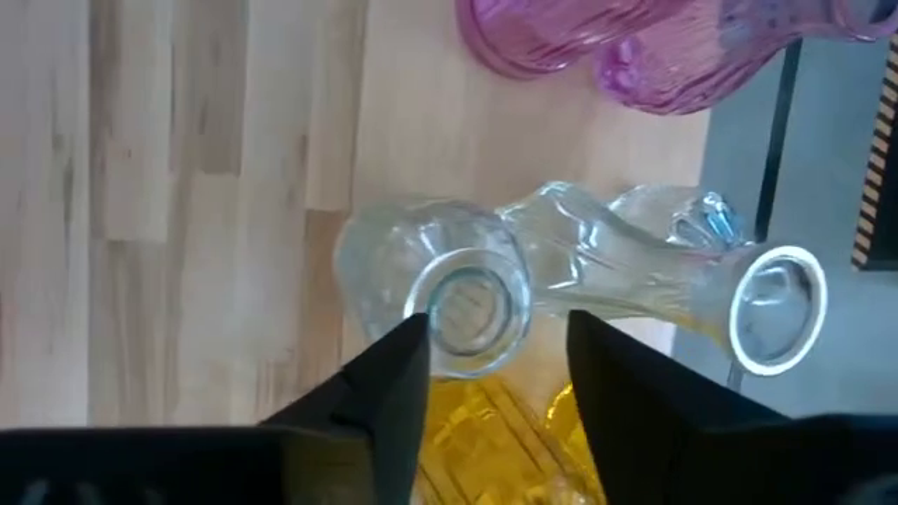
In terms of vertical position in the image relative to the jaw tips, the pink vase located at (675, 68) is further up.
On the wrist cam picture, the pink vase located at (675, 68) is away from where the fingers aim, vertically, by 6.1 centimetres up.
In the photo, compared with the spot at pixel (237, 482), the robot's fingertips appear higher.
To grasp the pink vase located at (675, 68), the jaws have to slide right.
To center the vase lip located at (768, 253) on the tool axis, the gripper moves 6.9 centimetres to the right and 1.5 centimetres up.
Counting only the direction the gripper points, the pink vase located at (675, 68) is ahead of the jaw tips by 10.5 centimetres.
